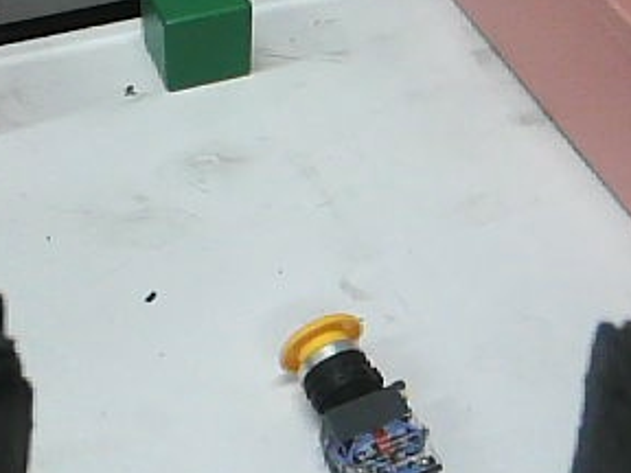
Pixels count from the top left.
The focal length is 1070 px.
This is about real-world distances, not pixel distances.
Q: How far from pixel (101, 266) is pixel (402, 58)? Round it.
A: 22 cm.
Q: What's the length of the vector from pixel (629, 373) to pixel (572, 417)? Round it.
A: 37 cm.
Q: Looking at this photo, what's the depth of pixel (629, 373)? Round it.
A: 10 cm.
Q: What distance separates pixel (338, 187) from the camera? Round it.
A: 54 cm.
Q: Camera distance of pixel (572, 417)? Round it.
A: 46 cm.
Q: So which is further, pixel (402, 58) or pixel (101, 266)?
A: Pixel (402, 58).
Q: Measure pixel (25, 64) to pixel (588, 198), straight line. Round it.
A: 31 cm.
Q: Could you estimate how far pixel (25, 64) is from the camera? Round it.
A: 58 cm.
